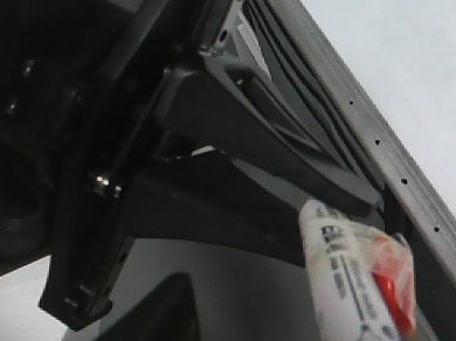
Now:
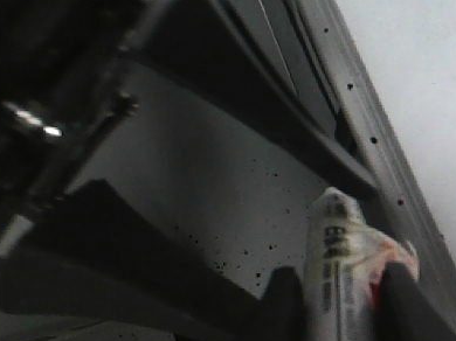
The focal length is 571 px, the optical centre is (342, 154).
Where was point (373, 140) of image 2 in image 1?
[404, 181]
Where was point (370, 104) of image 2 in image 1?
[396, 152]
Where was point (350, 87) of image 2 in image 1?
[377, 142]
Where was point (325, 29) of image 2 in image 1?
[350, 102]
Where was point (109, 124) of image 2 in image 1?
moved
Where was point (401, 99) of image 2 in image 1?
[422, 140]
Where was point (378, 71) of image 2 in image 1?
[399, 123]
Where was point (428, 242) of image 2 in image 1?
out of view
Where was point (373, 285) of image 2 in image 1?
on the gripper
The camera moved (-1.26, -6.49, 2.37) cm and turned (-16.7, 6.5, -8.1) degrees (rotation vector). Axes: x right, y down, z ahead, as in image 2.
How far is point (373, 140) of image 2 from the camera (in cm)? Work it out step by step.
Same point in image 1: (404, 181)
Lens distortion: small
Corrected for the turn = (404, 181) rotated by (16.7, -6.5, 8.1) degrees = (347, 17)
Shift in y = 17 − 140 = -123 px
Pixels from centre = 17 − 154 = -137 px
Depth = (focal length × move down − pixels from centre × move ahead) / shift = (571 × (-6.49) − (-137) × 2.37) / (-123) = (-3705.79 − (-324.69)) / (-123) = -3381.1 / (-123) = 27.5 cm
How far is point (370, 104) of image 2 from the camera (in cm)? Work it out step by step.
Same point in image 1: (396, 152)
Lens distortion: small
Corrected for the turn = (396, 152) rotated by (16.7, -6.5, 8.1) degrees = (344, -15)
Shift in y = -15 − 104 = -119 px
Pixels from centre = -15 − 154 = -169 px
Depth = (focal length × move down − pixels from centre × move ahead) / shift = (571 × (-6.49) − (-169) × 2.37) / (-119) = (-3705.79 − (-400.53)) / (-119) = -3305.26 / (-119) = 27.8 cm
